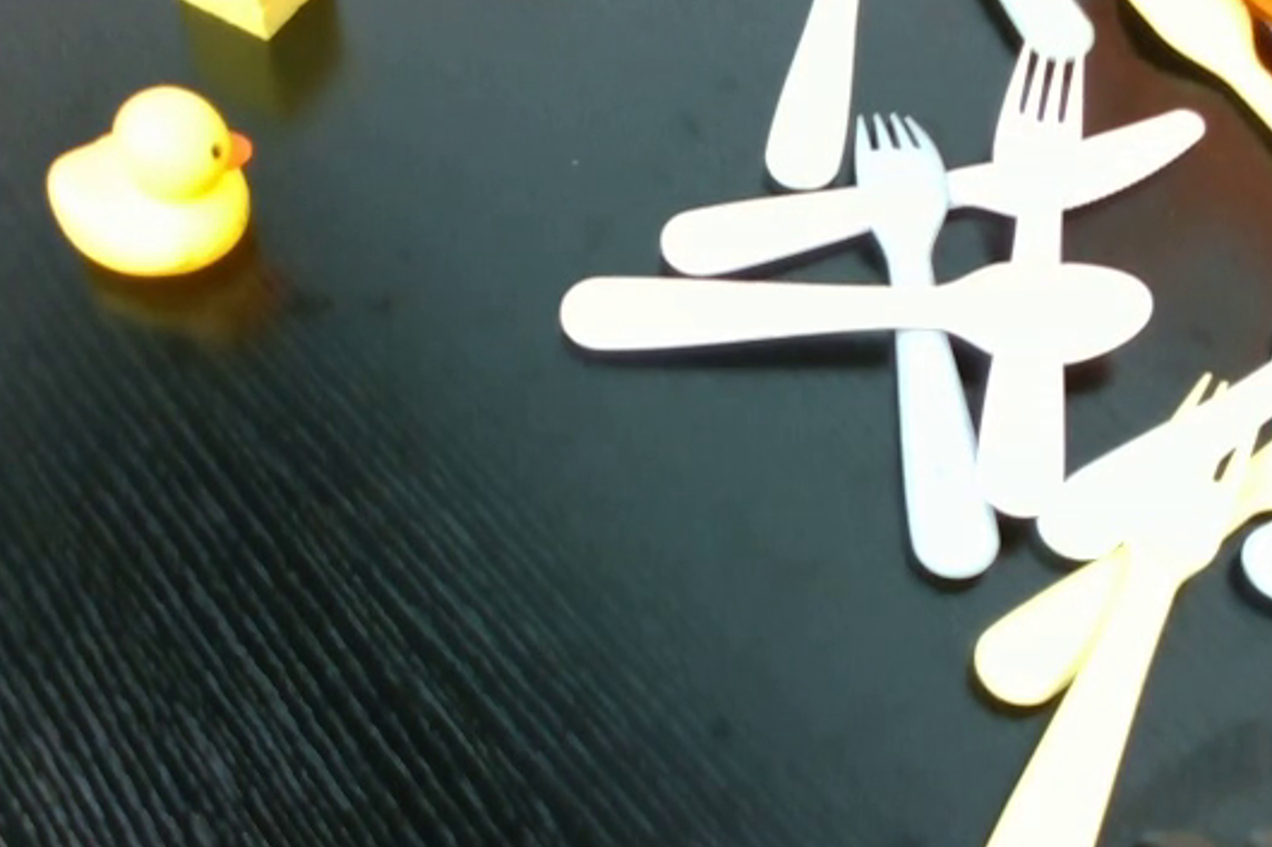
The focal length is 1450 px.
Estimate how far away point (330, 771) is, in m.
0.33
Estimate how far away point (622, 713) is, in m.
0.34
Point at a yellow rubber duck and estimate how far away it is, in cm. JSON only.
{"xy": [152, 181], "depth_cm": 37.9}
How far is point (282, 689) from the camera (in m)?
0.34
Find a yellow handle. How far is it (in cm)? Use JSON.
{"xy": [1076, 785], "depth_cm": 33.2}
